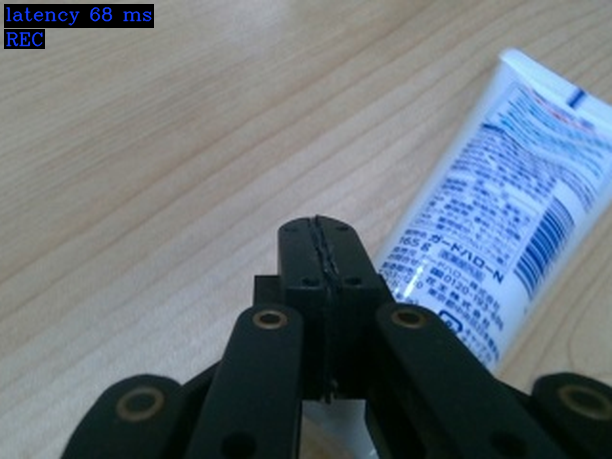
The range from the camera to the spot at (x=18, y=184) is 13.9 cm.
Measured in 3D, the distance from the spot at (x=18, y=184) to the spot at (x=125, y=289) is 5.8 cm.
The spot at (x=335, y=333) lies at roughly 7.8 cm from the camera.
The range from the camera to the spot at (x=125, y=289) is 12.9 cm.
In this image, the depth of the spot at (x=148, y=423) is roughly 5.1 cm.
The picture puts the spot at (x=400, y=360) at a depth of 6.3 cm.
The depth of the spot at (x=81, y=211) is 13.7 cm.
